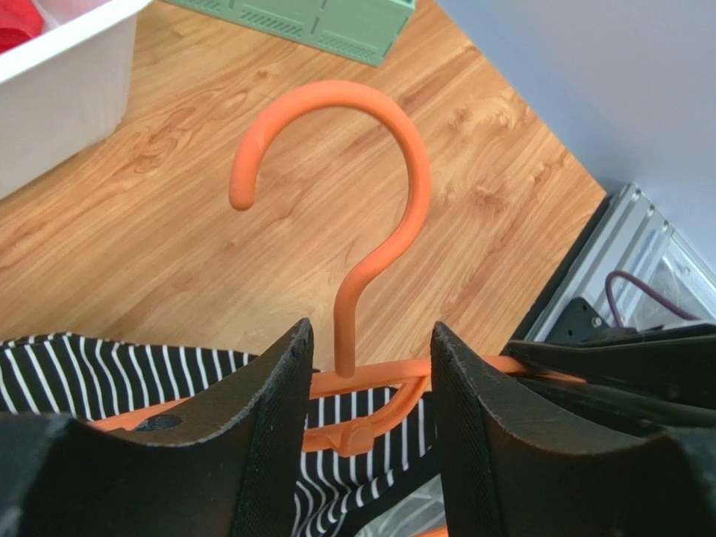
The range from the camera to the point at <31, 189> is 38.1 cm.
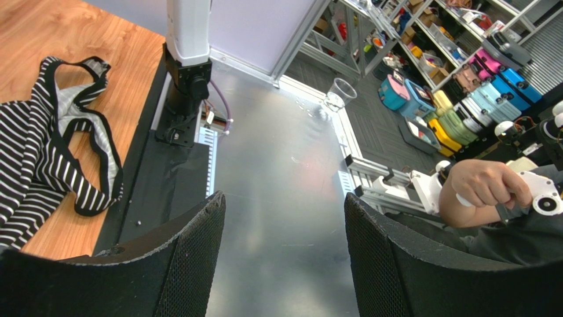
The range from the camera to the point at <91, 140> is 45.1 cm.
